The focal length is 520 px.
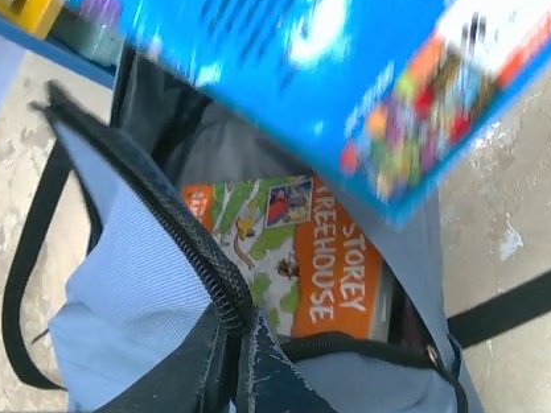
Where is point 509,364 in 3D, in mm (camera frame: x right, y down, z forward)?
(172, 117, 376)

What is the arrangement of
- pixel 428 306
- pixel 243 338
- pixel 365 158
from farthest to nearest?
pixel 428 306 > pixel 365 158 > pixel 243 338

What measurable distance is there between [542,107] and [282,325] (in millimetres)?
253

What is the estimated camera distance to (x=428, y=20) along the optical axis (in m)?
0.152

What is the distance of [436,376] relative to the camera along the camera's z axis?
10.38 inches

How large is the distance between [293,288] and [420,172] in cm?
18.6

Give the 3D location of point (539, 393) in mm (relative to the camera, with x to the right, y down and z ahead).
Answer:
(190, 135, 366)

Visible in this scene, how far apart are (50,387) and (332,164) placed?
487mm

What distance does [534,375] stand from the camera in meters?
0.369

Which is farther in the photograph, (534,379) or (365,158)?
(534,379)

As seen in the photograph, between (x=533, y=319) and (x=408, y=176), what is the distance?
0.257 meters

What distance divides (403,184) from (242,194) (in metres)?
0.232

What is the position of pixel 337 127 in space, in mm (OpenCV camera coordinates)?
(21, -26, 173)

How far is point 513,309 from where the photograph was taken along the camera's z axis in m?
0.379

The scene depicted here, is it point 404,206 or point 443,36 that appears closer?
point 443,36

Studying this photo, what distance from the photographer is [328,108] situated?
169 millimetres

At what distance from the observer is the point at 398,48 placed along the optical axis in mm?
157

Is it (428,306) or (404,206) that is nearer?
(404,206)

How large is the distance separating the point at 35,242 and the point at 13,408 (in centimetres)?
18.7

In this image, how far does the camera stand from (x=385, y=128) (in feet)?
0.562

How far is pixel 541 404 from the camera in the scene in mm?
365

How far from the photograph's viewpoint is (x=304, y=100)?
0.169 m

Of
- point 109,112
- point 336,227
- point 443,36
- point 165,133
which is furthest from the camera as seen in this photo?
point 109,112
